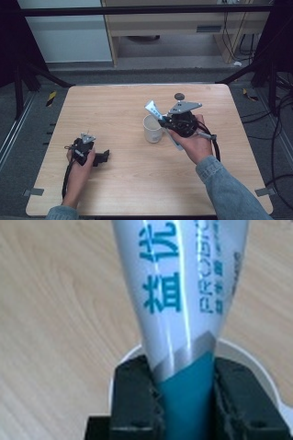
| 3D dist the soft plastic toothpaste tube at (188, 255) to the pale wooden table at (17, 275) | 323 mm |
| lens-to-pale wooden table at (17, 275) distance | 389 mm |
| the spot at (33, 416) → the spot at (49, 376) length | 35 mm |
| the soft plastic toothpaste tube at (188, 255) vs the spot at (39, 384) nearer | the soft plastic toothpaste tube at (188, 255) |
